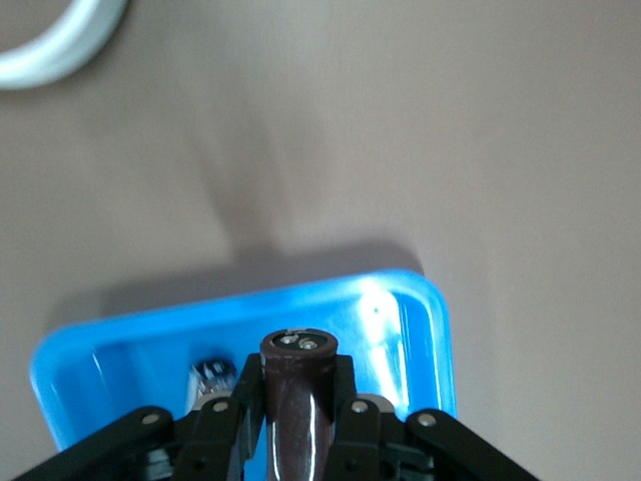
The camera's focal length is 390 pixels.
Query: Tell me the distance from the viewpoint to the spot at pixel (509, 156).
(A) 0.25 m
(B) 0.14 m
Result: A
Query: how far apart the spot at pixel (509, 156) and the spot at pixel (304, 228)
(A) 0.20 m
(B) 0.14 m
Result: B
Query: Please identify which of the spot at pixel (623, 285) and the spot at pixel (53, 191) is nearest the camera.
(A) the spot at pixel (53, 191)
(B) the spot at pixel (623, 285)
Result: A
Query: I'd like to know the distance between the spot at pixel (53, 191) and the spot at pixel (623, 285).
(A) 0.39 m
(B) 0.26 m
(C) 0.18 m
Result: A
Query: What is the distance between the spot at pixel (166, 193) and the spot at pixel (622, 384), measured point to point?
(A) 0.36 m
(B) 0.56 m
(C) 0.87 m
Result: A
